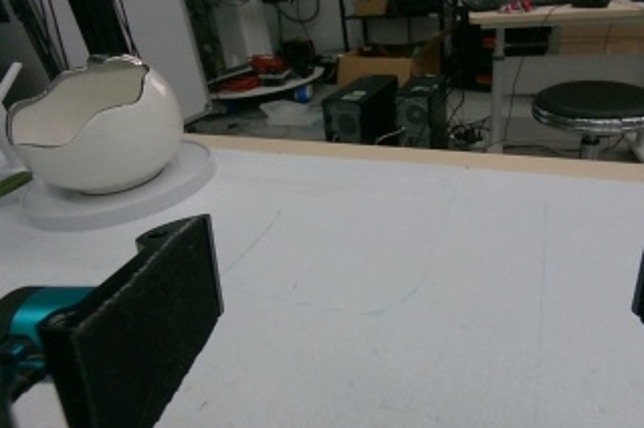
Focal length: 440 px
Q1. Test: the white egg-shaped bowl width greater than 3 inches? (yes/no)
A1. Yes.

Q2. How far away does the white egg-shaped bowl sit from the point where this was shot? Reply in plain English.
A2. From where the picture was taken, the white egg-shaped bowl is about 13 inches away.

